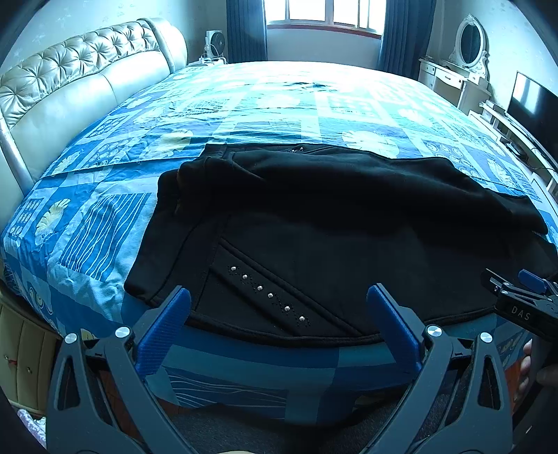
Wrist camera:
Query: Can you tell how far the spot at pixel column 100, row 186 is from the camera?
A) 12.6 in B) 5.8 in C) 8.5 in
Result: A)
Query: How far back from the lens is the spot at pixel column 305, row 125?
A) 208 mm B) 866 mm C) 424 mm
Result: C)
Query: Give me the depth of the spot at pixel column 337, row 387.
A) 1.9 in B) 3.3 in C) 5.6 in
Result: C)
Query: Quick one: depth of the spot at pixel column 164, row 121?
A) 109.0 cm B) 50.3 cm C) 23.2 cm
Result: B)
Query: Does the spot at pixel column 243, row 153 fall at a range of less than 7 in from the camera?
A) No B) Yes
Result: A)
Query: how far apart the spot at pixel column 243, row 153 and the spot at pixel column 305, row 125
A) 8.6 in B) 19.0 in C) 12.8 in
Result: A)
